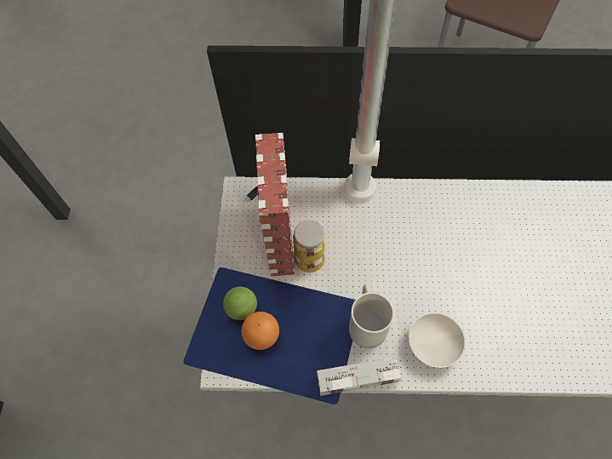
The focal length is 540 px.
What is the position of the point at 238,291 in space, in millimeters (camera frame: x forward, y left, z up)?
(1201, 149, -138)

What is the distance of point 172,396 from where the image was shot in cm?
204.4

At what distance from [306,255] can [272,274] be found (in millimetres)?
122

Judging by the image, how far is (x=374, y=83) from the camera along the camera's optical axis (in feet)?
3.422

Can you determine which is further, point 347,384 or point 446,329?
point 446,329

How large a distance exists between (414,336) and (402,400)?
3.013ft

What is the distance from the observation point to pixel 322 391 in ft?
3.683

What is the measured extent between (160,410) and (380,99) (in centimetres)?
149.2

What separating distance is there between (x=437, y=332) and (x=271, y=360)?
1.239 feet

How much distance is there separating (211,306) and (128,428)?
3.332 ft

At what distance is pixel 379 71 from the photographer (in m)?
1.020

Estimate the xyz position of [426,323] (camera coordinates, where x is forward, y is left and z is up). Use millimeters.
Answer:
(1213, -273, -211)

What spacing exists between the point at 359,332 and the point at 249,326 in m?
0.234

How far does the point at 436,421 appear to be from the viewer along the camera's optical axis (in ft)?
6.494

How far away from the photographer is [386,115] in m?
1.429

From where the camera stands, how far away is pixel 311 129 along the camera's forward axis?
1491 millimetres

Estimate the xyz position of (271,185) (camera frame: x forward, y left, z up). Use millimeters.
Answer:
(1061, 68, 87)

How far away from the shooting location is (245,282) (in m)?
1.284

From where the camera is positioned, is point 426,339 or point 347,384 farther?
point 426,339

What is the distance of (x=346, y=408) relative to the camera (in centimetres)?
200.9
